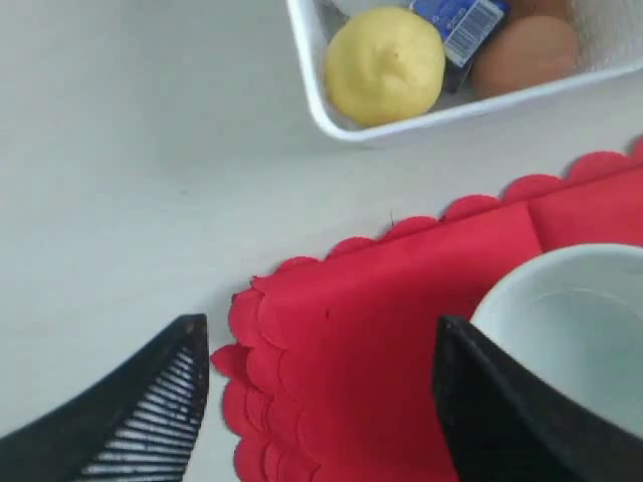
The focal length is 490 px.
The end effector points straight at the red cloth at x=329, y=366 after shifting 4 mm to the right and 116 mm down.
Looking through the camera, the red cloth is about 299 mm away.
